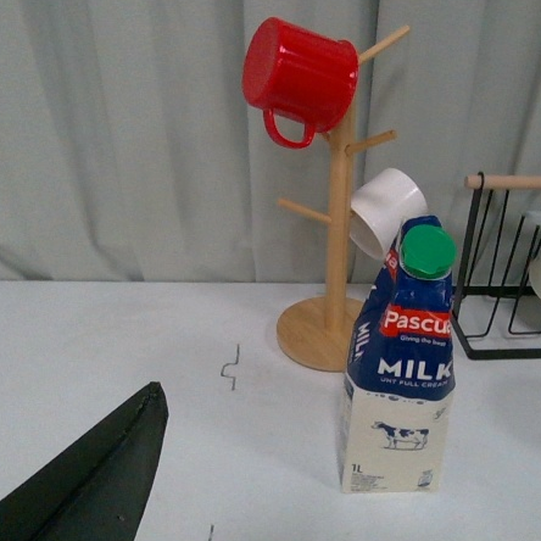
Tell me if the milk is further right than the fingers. Yes.
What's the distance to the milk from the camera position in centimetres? Depth: 29.8 centimetres.
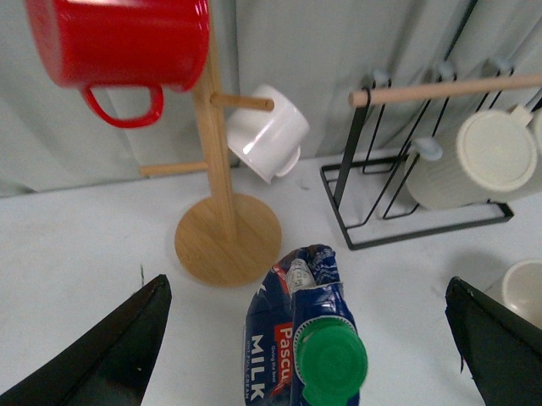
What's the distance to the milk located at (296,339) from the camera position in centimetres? Depth: 15.0 centimetres.
